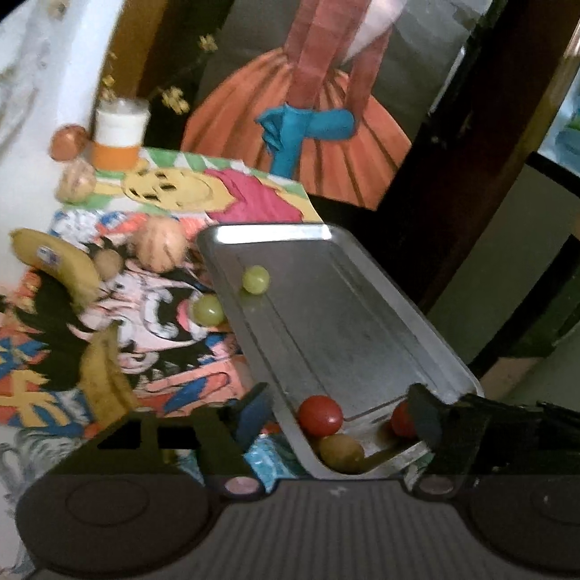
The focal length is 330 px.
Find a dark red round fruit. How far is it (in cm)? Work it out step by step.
Position in the image: (319, 413)
Edges: (297, 416), (342, 416)
Span in the image = 342 - 297 = 45 px
Real span ≈ 3.0 cm
Depth = focal length * real span / span in the image = 330 * 3.0 / 45 = 22.0 cm
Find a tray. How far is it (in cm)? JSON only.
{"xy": [332, 327], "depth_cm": 31.4}
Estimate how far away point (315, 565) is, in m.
0.036
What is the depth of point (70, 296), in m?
0.205
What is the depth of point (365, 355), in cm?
30.2
